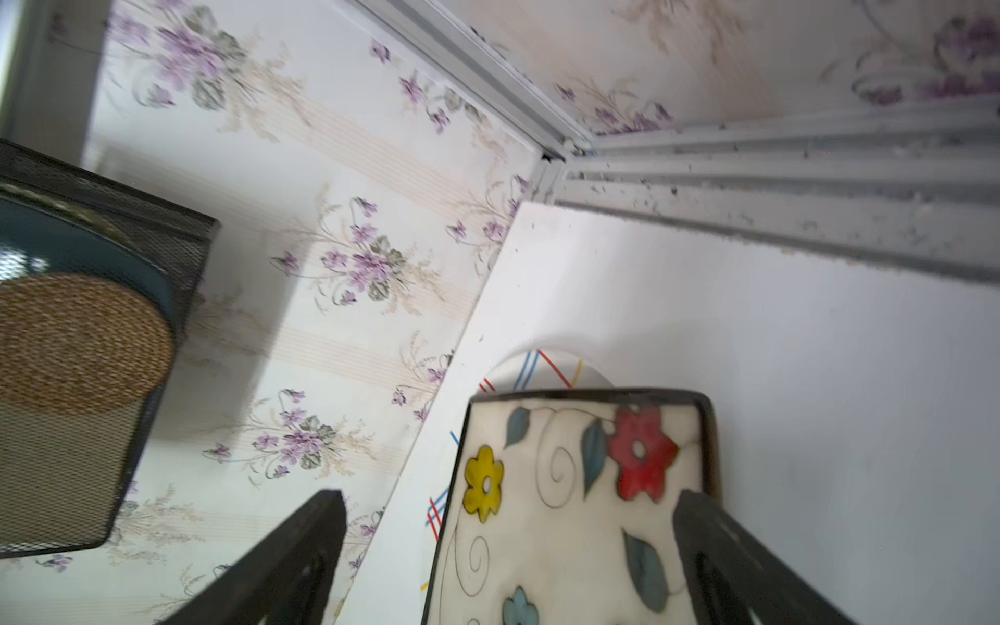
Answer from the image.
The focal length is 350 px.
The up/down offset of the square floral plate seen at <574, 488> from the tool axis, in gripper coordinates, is 8.0 centimeters down.
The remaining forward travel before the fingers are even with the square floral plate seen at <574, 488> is 7.0 centimeters.
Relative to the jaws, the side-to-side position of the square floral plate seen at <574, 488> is 3.8 centimeters to the right.
